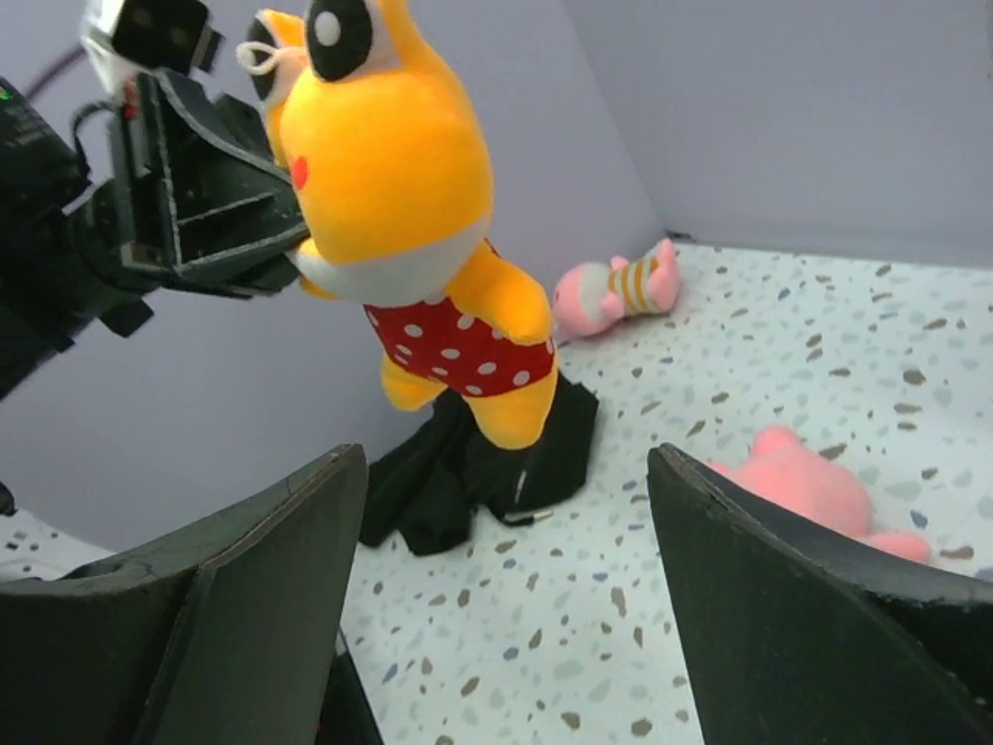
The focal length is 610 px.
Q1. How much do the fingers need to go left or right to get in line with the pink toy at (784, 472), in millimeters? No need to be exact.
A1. 194 millimeters to the right.

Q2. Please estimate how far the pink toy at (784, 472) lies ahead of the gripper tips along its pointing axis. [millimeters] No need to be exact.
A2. Approximately 142 millimeters.

